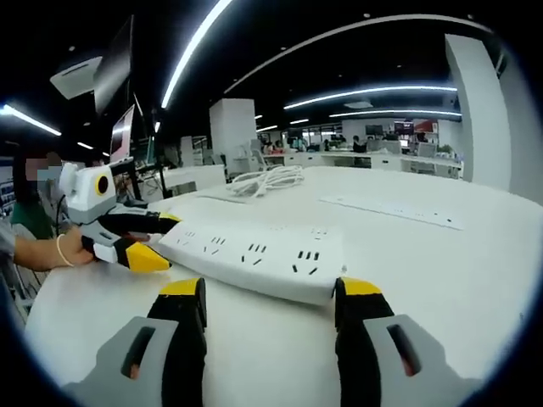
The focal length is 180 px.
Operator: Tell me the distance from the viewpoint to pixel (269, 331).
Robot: 10.4 cm
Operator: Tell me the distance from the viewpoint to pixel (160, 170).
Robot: 143.7 cm
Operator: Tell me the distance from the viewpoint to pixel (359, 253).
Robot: 18.2 cm
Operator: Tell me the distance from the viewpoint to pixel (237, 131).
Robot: 440.6 cm
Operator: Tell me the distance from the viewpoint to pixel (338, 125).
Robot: 481.4 cm
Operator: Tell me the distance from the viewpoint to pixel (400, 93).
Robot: 316.9 cm
